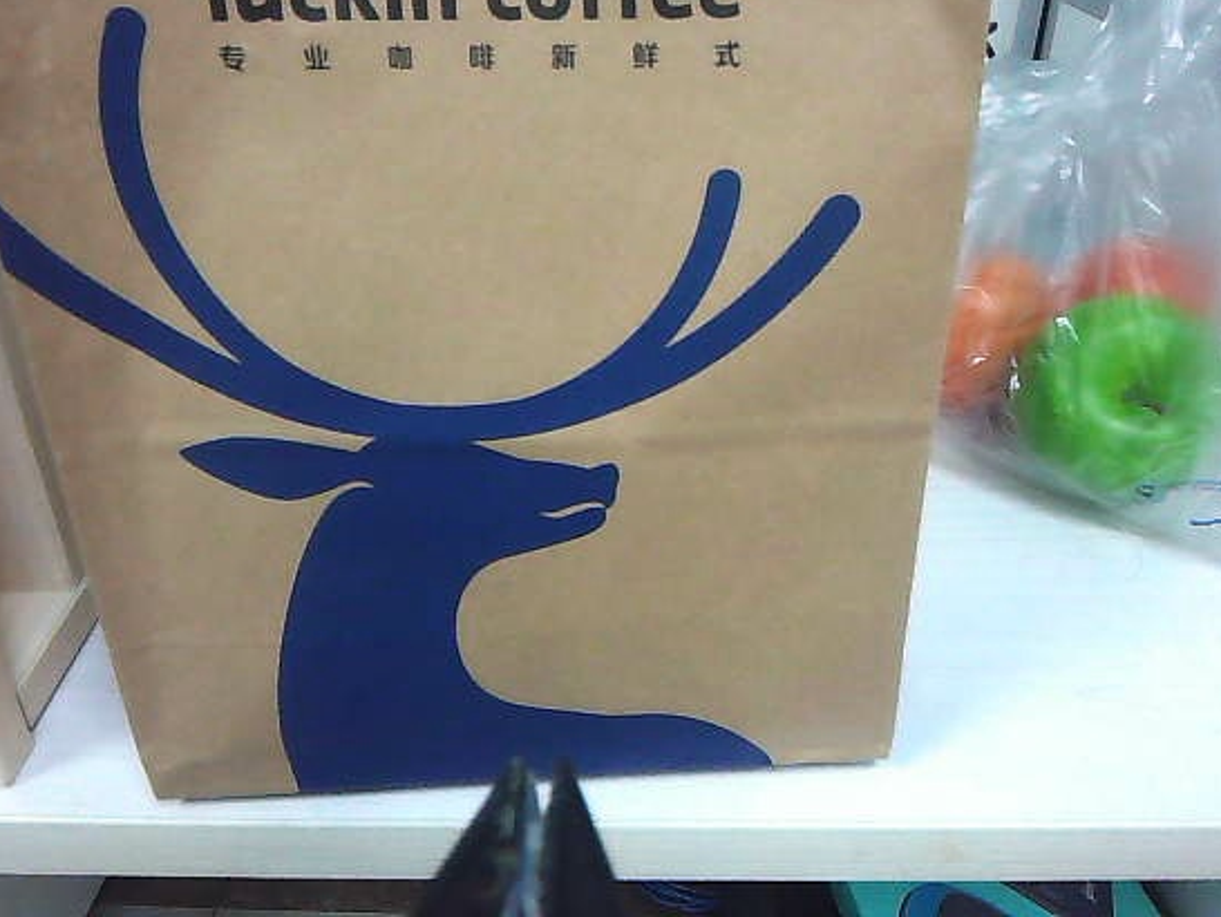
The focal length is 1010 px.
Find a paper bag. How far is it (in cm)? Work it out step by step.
Pixel: (468, 294)
Opposite edges: (16, 322), (942, 322)
Size in pixels = 942 − 16 = 926 px
Actual size ≈ 20.4 cm
Depth = focal length × actual size / size in pixels = 1010 × 20.4 / 926 = 22.3 cm
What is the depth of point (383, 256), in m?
0.221
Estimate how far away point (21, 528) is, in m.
0.325
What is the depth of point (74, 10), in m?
0.194
